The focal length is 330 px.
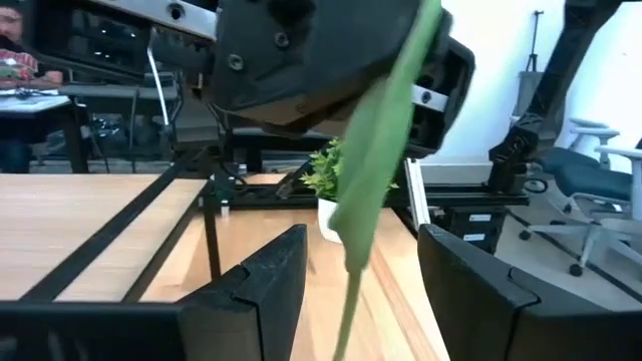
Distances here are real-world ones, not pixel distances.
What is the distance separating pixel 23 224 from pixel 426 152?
25.7 cm

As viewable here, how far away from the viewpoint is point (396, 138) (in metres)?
0.083

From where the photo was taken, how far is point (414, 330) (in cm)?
33.9

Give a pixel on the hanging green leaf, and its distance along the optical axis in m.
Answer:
[376, 171], 0.085 m

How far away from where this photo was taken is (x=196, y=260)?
1.400ft

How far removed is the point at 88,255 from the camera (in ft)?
0.424

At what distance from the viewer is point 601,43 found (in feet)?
7.309

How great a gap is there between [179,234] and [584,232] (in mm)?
2481

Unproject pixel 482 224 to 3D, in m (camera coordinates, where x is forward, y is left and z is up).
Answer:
(0.638, -0.312, -0.080)

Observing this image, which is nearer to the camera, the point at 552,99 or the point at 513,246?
the point at 552,99

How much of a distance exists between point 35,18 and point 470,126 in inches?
123.25

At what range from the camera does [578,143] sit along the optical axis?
2.265 m

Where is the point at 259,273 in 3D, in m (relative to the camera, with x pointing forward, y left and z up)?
(0.071, 0.014, -0.020)

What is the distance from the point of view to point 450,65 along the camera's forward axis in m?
0.178

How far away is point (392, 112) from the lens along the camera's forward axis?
0.266 ft

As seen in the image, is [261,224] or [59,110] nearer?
[261,224]

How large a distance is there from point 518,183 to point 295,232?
25.94 inches

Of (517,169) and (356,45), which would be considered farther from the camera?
(517,169)
